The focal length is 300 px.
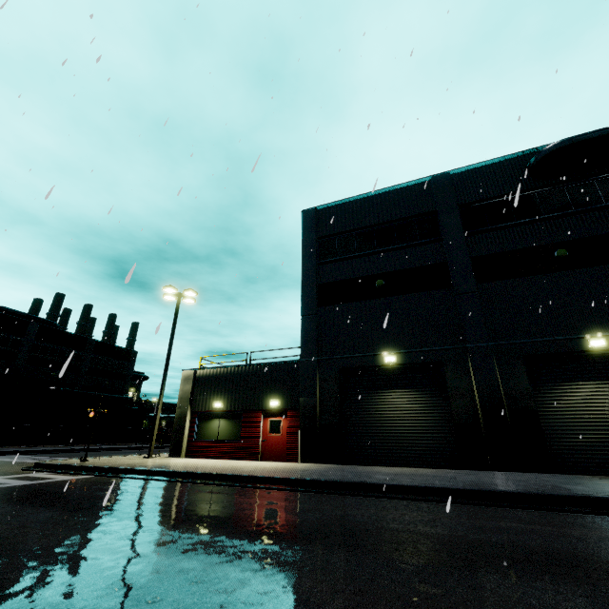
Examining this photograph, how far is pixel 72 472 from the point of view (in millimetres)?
11969

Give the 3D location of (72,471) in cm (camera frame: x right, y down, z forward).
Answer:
(-932, 672, 1225)

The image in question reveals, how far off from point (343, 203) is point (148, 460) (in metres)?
18.2

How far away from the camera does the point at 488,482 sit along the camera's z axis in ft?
28.5

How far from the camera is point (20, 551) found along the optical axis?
413 centimetres

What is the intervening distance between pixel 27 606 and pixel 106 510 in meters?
4.17

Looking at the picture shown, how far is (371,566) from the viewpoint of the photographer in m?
3.74

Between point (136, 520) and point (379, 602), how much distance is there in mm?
4807

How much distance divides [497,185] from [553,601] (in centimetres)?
1770

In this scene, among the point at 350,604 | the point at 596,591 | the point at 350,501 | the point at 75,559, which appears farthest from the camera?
the point at 350,501

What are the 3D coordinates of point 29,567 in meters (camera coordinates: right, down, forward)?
(-3.28, 3.14, 3.64)

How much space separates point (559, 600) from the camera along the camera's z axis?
9.80 feet

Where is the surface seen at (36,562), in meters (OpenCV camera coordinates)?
(-3.32, 3.20, 3.77)

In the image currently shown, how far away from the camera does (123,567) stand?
3.66m

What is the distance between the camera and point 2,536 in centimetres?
473

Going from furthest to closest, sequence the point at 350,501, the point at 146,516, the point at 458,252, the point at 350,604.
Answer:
the point at 458,252 > the point at 350,501 > the point at 146,516 > the point at 350,604

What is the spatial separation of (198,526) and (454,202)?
17.5 meters

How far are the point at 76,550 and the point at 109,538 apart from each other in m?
0.57

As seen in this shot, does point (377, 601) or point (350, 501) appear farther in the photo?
point (350, 501)

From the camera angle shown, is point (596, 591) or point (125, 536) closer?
point (596, 591)

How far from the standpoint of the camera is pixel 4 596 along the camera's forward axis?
300 cm

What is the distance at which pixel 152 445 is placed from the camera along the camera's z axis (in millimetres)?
16938

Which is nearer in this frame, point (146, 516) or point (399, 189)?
point (146, 516)
